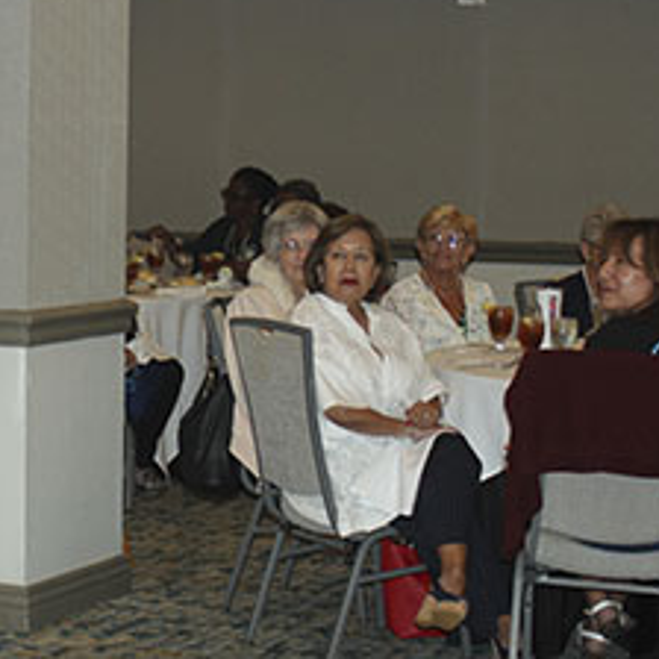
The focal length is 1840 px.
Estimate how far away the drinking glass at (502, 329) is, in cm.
549.2
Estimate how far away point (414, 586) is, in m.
5.012
